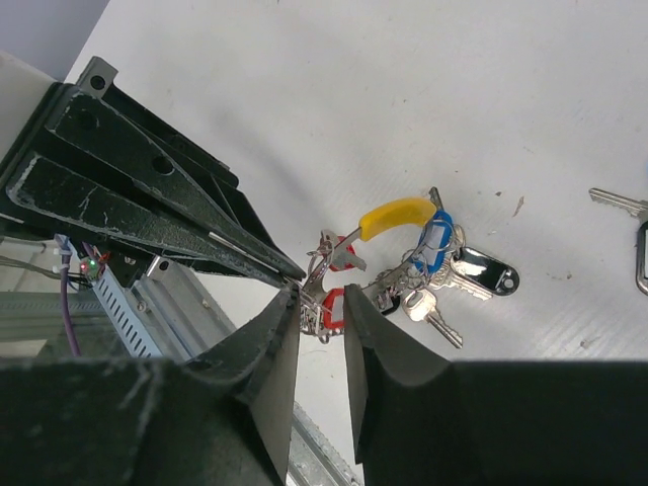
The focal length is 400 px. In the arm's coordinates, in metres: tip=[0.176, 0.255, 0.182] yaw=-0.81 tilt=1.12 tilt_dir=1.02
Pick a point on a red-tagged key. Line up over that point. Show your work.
Red-tagged key: at (334, 301)
Where the gripper would land: (427, 303)
Error right in the picture ≈ -0.020 m
Error up in the picture ≈ -0.002 m
Picture right, in the arm's axes = (cos(yaw), sin(yaw)) = (cos(-0.81), sin(-0.81)) = (0.689, -0.724)
Picture up, in the arm's axes = (-sin(yaw), cos(yaw)) = (0.724, 0.689)
Move = error right · picture right + error up · picture up = -0.020 · (0.689, -0.724) + (-0.002) · (0.724, 0.689) = (-0.015, 0.013) m
Goal = tip + move = (0.176, 0.255) + (-0.015, 0.013) = (0.161, 0.268) m
Length of the move = √((-0.015)² + 0.013²) = 0.01985 m
Lined up already (within 0.02 m)? 0.01985 < 0.02, so yes
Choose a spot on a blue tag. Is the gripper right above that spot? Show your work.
Blue tag: at (437, 232)
Where the gripper would land: (427, 303)
Error right in the picture ≈ 0.017 m
Error up in the picture ≈ 0.048 m
Picture right, in the arm's axes = (cos(yaw), sin(yaw)) = (cos(-0.81), sin(-0.81)) = (0.689, -0.724)
Picture up, in the arm's axes = (-sin(yaw), cos(yaw)) = (0.724, 0.689)
Move = error right · picture right + error up · picture up = 0.017 · (0.689, -0.724) + 0.048 · (0.724, 0.689) = (0.046, 0.021) m
Goal = tip + move = (0.176, 0.255) + (0.046, 0.021) = (0.222, 0.276) m
Length of the move = √(0.046² + 0.021²) = 0.051 m
Lined up (within 0.02 m)? 0.051 ≥ 0.02, so no
